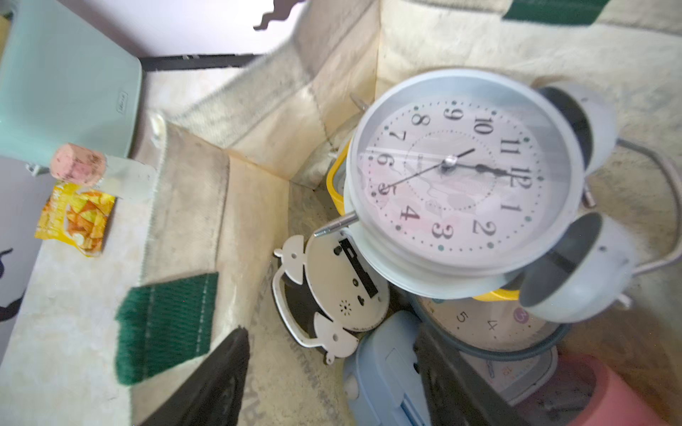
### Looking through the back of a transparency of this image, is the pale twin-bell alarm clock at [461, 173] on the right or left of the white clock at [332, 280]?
left

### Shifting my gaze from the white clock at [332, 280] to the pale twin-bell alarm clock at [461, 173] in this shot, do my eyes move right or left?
right

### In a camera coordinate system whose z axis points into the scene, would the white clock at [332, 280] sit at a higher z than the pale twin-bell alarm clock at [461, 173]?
yes

